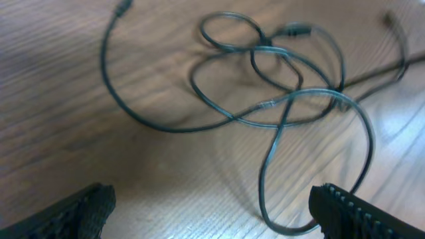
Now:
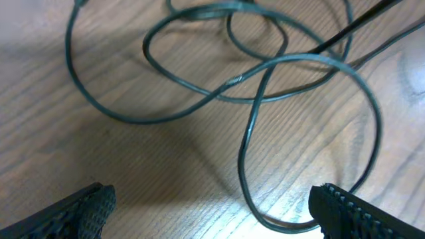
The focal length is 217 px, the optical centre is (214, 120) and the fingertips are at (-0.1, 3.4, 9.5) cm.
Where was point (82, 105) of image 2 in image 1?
[113, 108]
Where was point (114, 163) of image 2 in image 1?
[138, 167]
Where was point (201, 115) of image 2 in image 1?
[220, 132]
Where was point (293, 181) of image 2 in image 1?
[292, 200]
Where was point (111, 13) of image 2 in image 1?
[147, 29]
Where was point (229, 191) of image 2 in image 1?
[239, 203]
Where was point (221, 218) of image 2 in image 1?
[230, 228]
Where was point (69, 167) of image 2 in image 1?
[93, 167]
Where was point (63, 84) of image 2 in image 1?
[95, 86]
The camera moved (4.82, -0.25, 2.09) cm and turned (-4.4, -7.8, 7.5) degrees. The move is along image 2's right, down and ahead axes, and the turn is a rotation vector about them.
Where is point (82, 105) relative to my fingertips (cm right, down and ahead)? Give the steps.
Same point in image 1: (113, 108)
Lens distortion: small
With the camera's turn undone = (113, 108) rotated by (4.4, 7.8, -7.5) degrees = (145, 103)
Disparity in x = 145 − 82 = 63 px
Pixels from centre = 145 − 214 = -69 px
Depth = (focal length × move right − pixels from centre × move ahead) ÷ disparity = (217 × 4.82 − (-69) × 2.09) ÷ 63 = (1045.94 − (-144.21)) ÷ 63 = 1190.15 ÷ 63 = 18.9 cm
Right of the camera = (x − centre x) × depth ÷ focal length = (82 − 214) × 18.9 ÷ 217 = -11.5 cm
Down from the camera = (y − centre y) × depth ÷ focal length = (105 − 120) × 18.9 ÷ 217 = -1.3 cm
From the fingertips = (right, down, depth) − fingertips = (-11.5, -1.3, 18.9) − (-0.1, 3.4, 9.5) = (-11.4, -4.7, 9.4) cm
Would the fingertips close on that exact spot? no
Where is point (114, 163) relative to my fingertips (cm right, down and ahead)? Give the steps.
Same point in image 1: (138, 167)
Lens distortion: small
With the camera's turn undone = (138, 167) rotated by (4.4, 7.8, -7.5) degrees = (176, 156)
Disparity in x = 176 − 114 = 62 px
Pixels from centre = 176 − 214 = -38 px
Depth = (focal length × move right − pixels from centre × move ahead) ÷ disparity = (217 × 4.82 − (-38) × 2.09) ÷ 62 = (1045.94 − (-79.42)) ÷ 62 = 1125.36 ÷ 62 = 18.2 cm
Right of the camera = (x − centre x) × depth ÷ focal length = (114 − 214) × 18.2 ÷ 217 = -8.4 cm
Down from the camera = (y − centre y) × depth ÷ focal length = (163 − 120) × 18.2 ÷ 217 = 3.6 cm
From the fingertips = (right, down, depth) − fingertips = (-8.4, 3.6, 18.2) − (-0.1, 3.4, 9.5) = (-8.3, 0.2, 8.7) cm
Would the fingertips close on that exact spot? no
